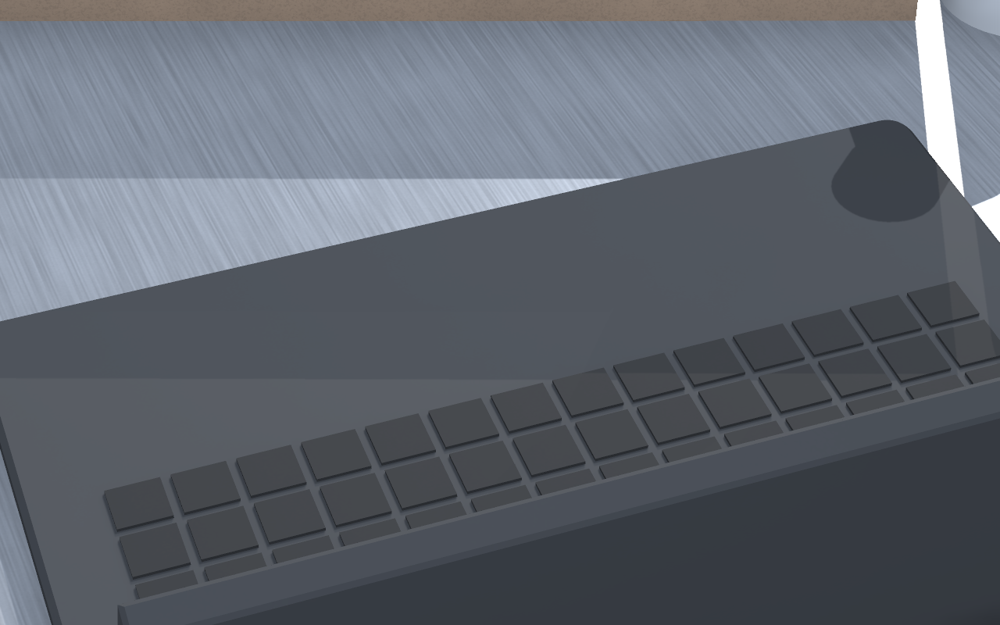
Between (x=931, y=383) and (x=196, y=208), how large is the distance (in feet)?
0.807

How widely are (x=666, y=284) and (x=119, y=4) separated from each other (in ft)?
0.808

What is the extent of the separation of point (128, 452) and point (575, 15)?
10.47 inches

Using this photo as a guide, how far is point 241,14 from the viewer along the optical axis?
911 millimetres

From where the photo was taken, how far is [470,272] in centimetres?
78.7

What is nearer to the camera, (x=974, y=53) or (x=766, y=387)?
(x=766, y=387)

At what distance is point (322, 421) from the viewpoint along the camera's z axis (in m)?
0.738

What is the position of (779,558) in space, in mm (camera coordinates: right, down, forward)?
(59, 52, 539)

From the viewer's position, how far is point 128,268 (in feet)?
2.657

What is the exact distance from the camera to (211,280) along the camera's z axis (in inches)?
30.95

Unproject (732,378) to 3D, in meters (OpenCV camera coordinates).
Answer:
(0.068, 0.019, 0.749)

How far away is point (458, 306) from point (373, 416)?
0.054m

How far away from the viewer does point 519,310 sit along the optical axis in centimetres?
77.4

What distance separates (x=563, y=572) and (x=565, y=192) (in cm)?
33.3

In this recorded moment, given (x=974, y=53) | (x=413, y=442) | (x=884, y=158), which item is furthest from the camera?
(x=974, y=53)

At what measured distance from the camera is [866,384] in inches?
29.33

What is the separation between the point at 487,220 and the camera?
806mm

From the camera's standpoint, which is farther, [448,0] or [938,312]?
[448,0]

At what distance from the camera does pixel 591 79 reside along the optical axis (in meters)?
0.884

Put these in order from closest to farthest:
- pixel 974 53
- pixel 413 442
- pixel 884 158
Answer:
pixel 413 442 → pixel 884 158 → pixel 974 53

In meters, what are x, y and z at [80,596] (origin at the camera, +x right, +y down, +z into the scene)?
(-0.112, 0.076, 0.687)

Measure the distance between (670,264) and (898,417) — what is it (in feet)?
0.992

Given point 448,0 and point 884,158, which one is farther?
point 448,0
